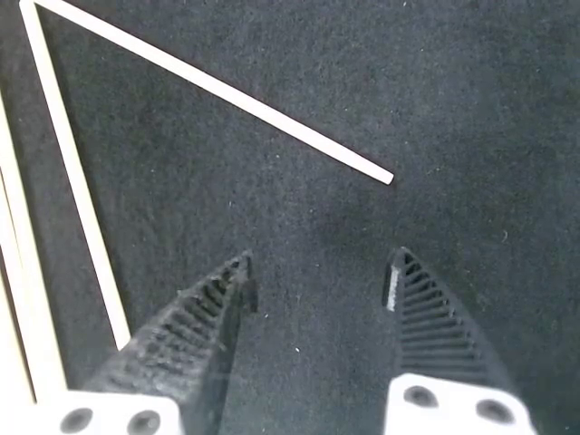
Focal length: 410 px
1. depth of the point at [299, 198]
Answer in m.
0.173 m from the camera.
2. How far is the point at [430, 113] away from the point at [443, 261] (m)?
0.062 m or so.
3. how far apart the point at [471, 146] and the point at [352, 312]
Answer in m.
I get 0.085 m.
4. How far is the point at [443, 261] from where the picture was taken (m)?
Depth: 0.171 m.
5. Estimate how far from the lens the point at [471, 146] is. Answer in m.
Roughly 0.172 m.
